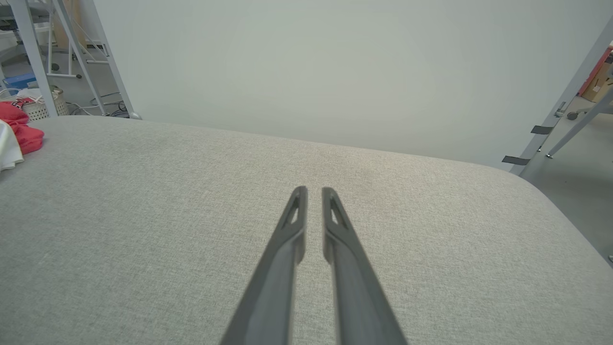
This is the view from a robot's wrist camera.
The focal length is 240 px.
<question>What's the depth of the point at column 127, row 289 in this frame? Give it in millimetres. Just the number.</question>
<answer>210</answer>
<question>i need the depth for the point at column 52, row 296
Give it in millimetres. Just the number.</question>
<answer>201</answer>
<question>How far off is the point at column 290, row 183 from whoever took this picture? Give it in millimetres. Just the number.</question>
<answer>338</answer>
<question>Report the depth difference of the point at column 216, row 86 with respect to the point at column 482, row 303. Give it in millimetres. Just the number.</question>
<answer>434</answer>
<question>How far is the point at column 290, row 183 away from the point at column 482, row 303? Give it in millimetres. Just the number.</question>
<answer>251</answer>
